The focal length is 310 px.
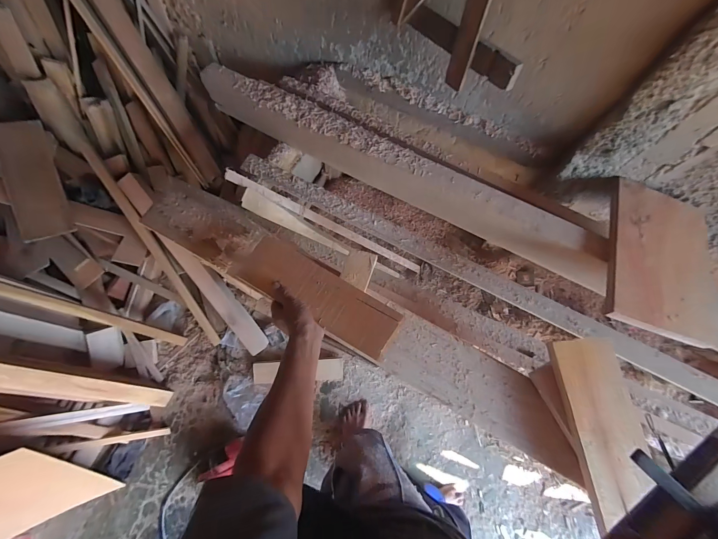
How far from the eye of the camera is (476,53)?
0.601m

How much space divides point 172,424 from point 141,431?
0.359ft

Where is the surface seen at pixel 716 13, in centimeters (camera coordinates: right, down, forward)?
(53.6, -38.5, 46.0)

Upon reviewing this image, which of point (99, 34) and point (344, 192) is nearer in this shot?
point (99, 34)

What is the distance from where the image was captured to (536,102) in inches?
28.67

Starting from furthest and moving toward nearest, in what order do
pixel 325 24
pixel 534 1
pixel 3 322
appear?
pixel 3 322, pixel 325 24, pixel 534 1

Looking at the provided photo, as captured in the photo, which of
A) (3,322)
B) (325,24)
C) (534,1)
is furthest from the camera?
(3,322)

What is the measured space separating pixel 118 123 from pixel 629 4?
1496 millimetres

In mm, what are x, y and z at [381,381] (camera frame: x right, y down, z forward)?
(91, 462, 1258)

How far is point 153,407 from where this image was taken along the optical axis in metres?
1.168

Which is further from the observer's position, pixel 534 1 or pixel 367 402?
pixel 367 402

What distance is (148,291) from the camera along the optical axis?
126.4 centimetres

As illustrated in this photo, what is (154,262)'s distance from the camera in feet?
4.002

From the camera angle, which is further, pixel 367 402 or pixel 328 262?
pixel 367 402

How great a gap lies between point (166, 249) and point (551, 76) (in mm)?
1334

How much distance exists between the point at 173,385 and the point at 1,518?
597mm

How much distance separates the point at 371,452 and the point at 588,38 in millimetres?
918

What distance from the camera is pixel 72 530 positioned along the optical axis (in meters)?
1.073

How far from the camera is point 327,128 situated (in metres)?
0.803

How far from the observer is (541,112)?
2.424 feet

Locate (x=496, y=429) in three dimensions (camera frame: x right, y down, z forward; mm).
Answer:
(272, 318, 608)

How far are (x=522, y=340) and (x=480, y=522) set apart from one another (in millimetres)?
840

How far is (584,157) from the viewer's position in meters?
0.737
